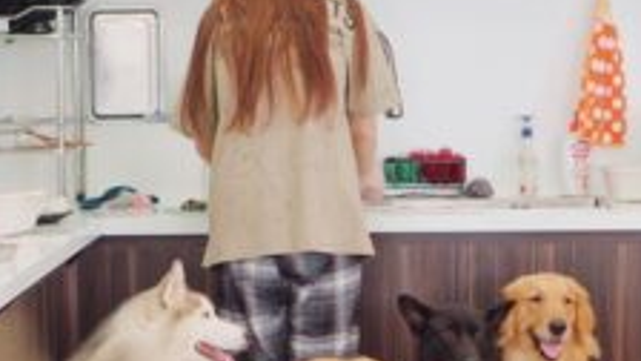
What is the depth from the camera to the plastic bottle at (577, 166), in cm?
522.7
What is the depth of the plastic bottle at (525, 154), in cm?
525.8
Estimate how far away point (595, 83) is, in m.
5.180
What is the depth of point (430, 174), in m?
5.176
